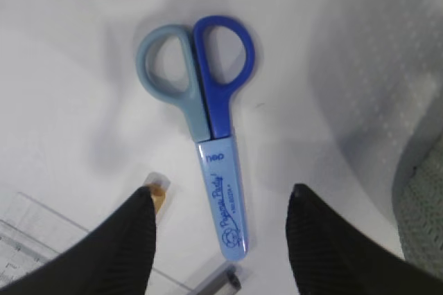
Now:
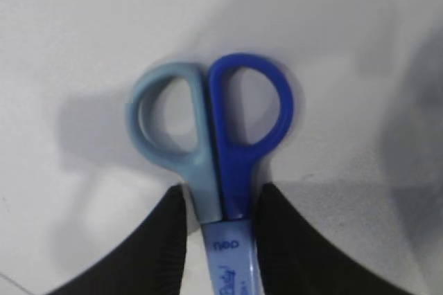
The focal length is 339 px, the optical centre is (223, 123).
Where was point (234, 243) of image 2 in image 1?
[220, 155]
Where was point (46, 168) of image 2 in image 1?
[80, 112]
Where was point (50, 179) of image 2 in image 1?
[83, 119]
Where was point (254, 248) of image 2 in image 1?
[235, 159]
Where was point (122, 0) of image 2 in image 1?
out of view
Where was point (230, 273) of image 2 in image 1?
[219, 179]
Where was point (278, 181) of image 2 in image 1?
[249, 110]
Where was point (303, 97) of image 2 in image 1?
[262, 45]
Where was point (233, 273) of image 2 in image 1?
[221, 178]
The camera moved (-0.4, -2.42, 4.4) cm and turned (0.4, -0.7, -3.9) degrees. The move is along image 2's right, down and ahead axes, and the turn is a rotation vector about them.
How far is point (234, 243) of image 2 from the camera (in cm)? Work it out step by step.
Match in image 1: (220, 155)
Lens distortion: small
Without the rotation = (220, 155) rotated by (-0.4, 0.7, 3.9) degrees = (222, 157)
Disparity in y = 157 - 243 = -86 px
Pixels from centre = 157 - 123 = 34 px
Depth = (focal length * move down - pixels from centre * move ahead) / disparity = (339 * (-2.42) - 34 * 4.4) / (-86) = (-820.38 - 149.6) / (-86) = -969.98 / (-86) = 11.3 cm
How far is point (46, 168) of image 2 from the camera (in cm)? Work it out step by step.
Match in image 1: (80, 112)
Lens distortion: small
Without the rotation = (80, 112) rotated by (-0.4, 0.7, 3.9) degrees = (86, 105)
Disparity in y = 105 - 168 = -63 px
Pixels from centre = 105 - 123 = -18 px
Depth = (focal length * move down - pixels from centre * move ahead) / disparity = (339 * (-2.42) - (-18) * 4.4) / (-63) = (-820.38 - (-79.2)) / (-63) = -741.18 / (-63) = 11.8 cm
